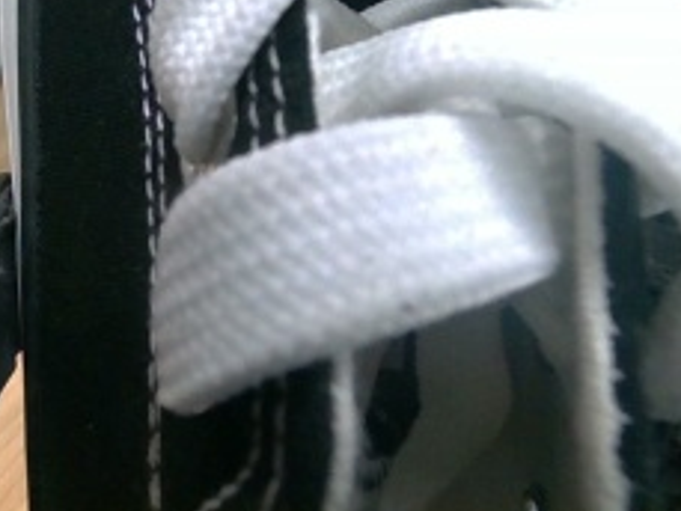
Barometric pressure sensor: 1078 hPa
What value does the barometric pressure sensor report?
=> The barometric pressure sensor reports 1078 hPa.
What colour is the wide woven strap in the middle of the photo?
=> The wide woven strap is white.
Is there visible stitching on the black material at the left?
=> Yes, there are lines of stitching along the black material.
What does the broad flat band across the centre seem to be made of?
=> Woven fabric
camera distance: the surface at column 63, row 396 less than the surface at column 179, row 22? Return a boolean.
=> false
